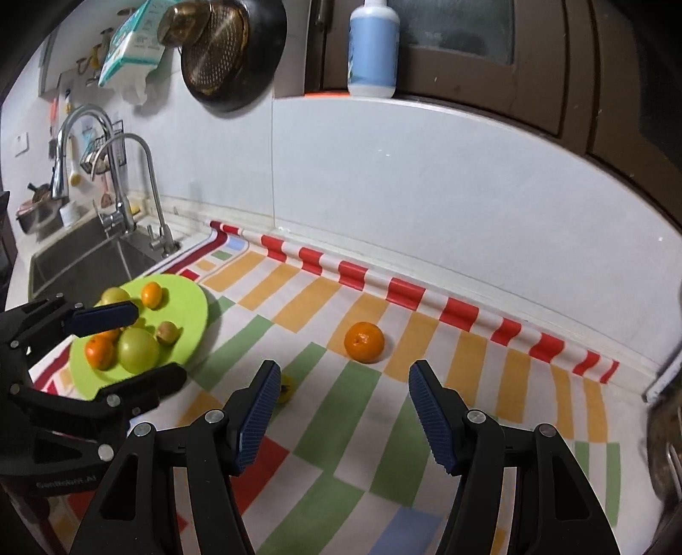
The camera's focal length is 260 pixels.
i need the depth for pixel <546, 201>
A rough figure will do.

20 cm

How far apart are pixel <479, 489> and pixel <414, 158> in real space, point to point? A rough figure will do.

29 cm

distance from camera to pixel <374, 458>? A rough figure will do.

19 cm

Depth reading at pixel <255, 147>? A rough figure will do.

33 cm

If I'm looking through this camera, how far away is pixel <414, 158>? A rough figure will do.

25 cm

